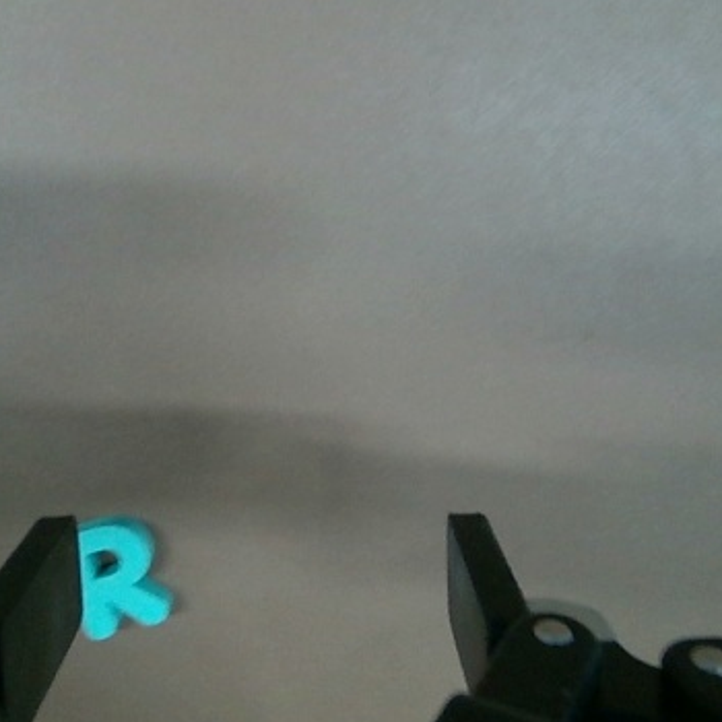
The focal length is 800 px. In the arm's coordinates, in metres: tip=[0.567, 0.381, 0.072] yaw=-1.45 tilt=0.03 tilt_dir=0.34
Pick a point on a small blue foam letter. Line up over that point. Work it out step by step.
Small blue foam letter: pixel (116, 586)
Going straight down, the gripper lands at: (279, 426)
Error right in the image ≈ -0.049 m
Error up in the image ≈ -0.046 m
Image right, in the arm's axes = (cos(yaw), sin(yaw)) = (cos(-1.45), sin(-1.45)) = (0.121, -0.993)
Image up, in the arm's axes = (-sin(yaw), cos(yaw)) = (0.993, 0.121)
Move = error right × image right + error up × image up = -0.049 × (0.121, -0.993) + (-0.046) × (0.993, 0.121) = (-0.052, 0.043) m
New position = tip + move = (0.567, 0.381) + (-0.052, 0.043) = (0.515, 0.424) m
Length of the move = √((-0.052)² + 0.043²) = 0.067 m
Lined up to begin with (within 0.02 m)? 0.067 ≥ 0.02, so no
